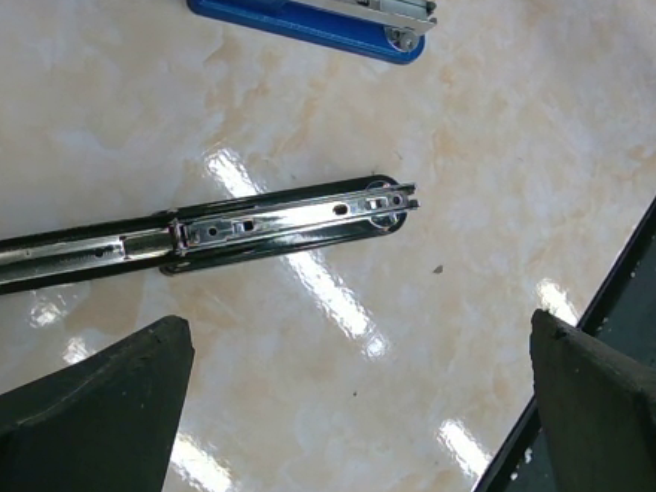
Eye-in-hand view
Where along the depth axis is the point at (336, 477), counting from the camera? Answer: Estimated at 325 mm.
Looking at this photo, what's the depth of the opened black stapler seen at (273, 216)? Answer: 296 mm.
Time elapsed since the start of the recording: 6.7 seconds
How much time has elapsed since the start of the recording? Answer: 6.7 seconds
What depth would a depth sensor at the camera report for the blue stapler seen at (303, 9)? Answer: Roughly 335 mm from the viewpoint.
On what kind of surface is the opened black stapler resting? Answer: A beige, marbled surface
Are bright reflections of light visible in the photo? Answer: Yes, several bright white reflections
please estimate depth for the point at (330, 485) Answer: It's 322 mm away.
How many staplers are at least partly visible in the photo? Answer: Two
